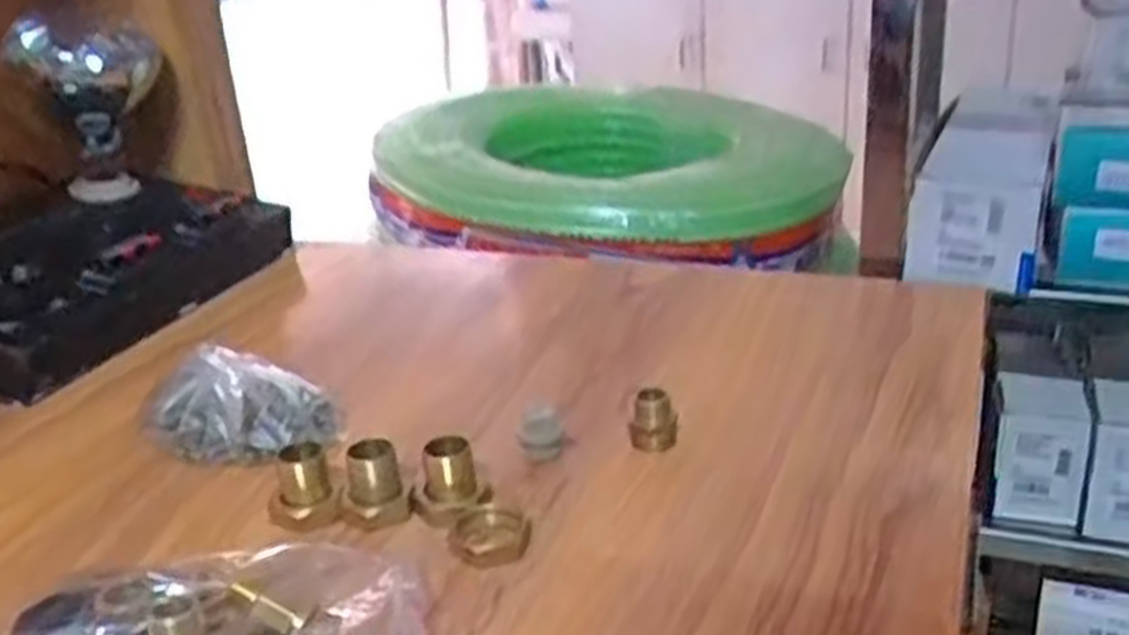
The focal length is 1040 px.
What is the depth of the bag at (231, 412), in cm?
59.8
